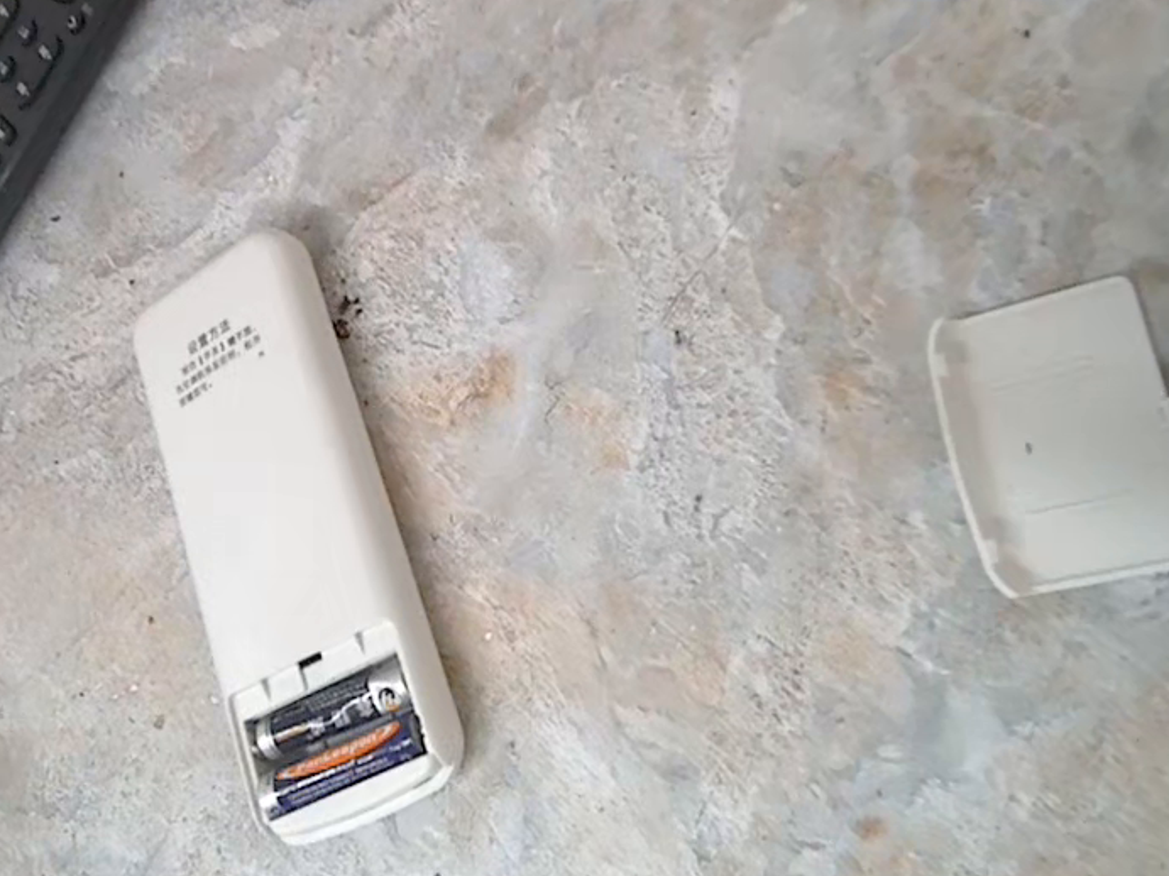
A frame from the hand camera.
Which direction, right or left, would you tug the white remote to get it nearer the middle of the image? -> right
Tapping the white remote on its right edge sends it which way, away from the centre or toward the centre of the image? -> away from the centre
